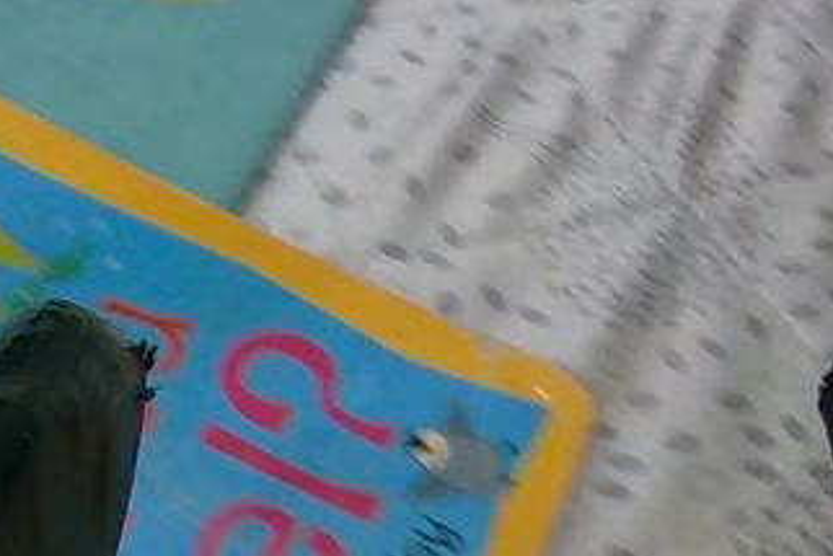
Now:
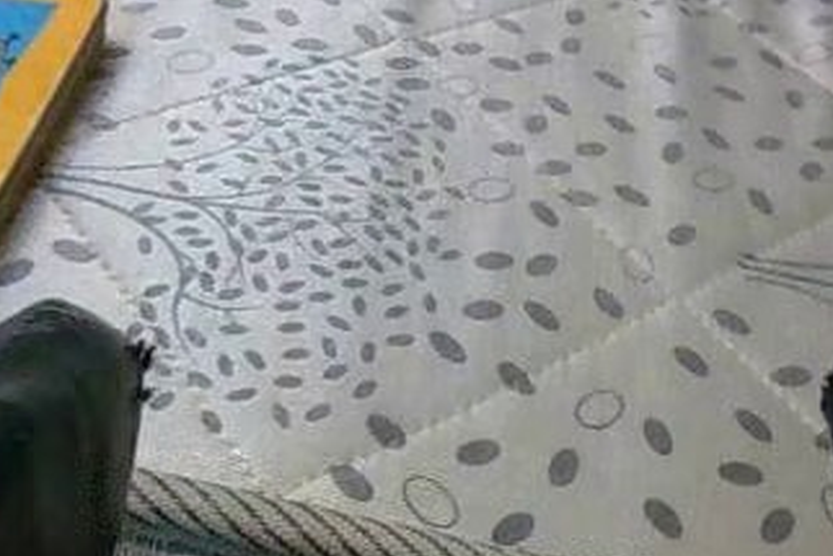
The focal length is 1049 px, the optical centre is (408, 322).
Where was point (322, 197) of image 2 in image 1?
out of view
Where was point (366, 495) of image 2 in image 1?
out of view
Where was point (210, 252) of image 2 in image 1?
out of view
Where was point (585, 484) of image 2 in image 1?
out of view
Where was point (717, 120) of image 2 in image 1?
out of view
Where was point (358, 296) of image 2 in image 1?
out of view
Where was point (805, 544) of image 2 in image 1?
out of view
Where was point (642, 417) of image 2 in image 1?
out of view
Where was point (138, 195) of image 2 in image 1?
out of view
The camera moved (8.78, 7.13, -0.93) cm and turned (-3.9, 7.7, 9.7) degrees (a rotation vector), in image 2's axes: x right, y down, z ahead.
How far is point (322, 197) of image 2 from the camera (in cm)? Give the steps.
Match in image 1: out of view, so can't triangulate
Depth ~ 22.3 cm
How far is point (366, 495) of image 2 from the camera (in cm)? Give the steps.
Match in image 1: out of view, so can't triangulate
Depth ~ 18.0 cm
